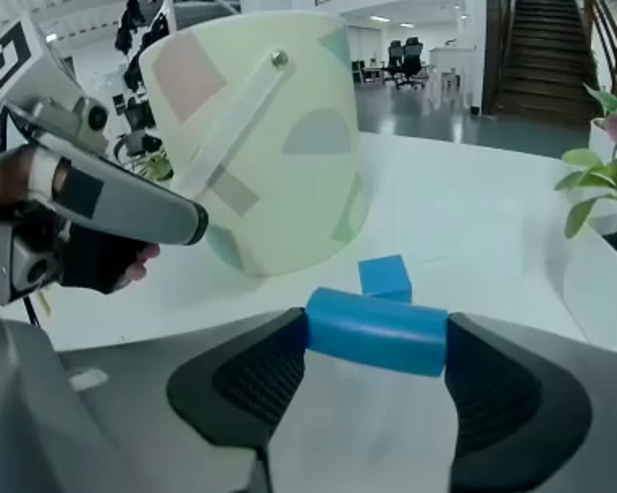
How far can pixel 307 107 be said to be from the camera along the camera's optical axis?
0.141 meters

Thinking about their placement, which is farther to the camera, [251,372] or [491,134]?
[491,134]

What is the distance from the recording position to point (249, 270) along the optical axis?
22.0cm

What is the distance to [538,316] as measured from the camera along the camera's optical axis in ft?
0.383

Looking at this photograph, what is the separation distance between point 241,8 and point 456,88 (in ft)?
8.631

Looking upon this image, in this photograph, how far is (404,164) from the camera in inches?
12.57

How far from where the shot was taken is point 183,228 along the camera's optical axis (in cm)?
13.4

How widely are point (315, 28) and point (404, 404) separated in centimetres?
22.3

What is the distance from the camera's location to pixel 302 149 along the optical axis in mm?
156

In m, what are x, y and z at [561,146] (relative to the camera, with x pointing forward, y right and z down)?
(1.129, 1.926, -0.709)

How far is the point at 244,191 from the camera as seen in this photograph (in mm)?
166

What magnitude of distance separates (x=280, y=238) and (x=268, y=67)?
119 millimetres

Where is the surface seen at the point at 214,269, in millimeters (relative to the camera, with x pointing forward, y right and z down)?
(243, -90, 23)

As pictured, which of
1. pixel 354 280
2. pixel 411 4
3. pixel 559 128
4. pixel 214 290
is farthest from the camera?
pixel 411 4

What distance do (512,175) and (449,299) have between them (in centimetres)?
22.3

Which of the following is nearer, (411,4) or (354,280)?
(354,280)

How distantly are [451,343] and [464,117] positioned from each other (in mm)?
2773

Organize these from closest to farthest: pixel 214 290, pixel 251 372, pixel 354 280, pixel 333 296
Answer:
pixel 251 372, pixel 333 296, pixel 354 280, pixel 214 290

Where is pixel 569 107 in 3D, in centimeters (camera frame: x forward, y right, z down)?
(127.4, 255.3, -131.4)

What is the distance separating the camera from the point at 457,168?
0.277 m

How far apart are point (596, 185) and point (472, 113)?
9.267ft

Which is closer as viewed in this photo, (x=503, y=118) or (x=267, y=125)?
(x=267, y=125)

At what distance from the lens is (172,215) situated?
0.424 feet
